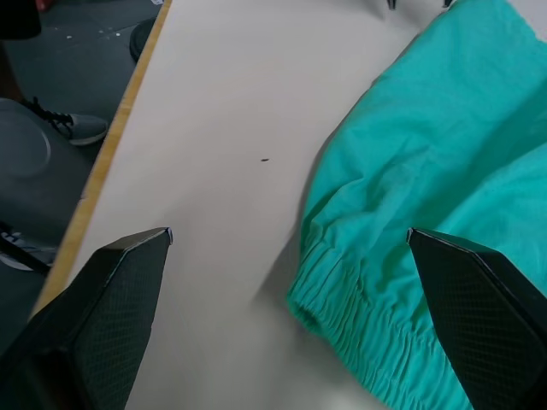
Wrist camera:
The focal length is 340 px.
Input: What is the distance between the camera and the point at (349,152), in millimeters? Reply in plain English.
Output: Its depth is about 171 mm.
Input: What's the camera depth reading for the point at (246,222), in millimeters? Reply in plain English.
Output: 148 mm.
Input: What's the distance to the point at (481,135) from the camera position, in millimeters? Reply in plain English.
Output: The point at (481,135) sits about 213 mm away.
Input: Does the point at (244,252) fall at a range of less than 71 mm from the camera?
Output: no
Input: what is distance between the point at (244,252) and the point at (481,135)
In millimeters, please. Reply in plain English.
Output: It comes to 176 mm.
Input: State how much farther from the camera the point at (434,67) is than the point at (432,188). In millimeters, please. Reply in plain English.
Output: About 62 mm.
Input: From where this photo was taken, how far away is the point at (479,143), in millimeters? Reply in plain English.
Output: Its depth is about 207 mm.
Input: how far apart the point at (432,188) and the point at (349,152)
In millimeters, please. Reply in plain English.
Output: Around 48 mm.
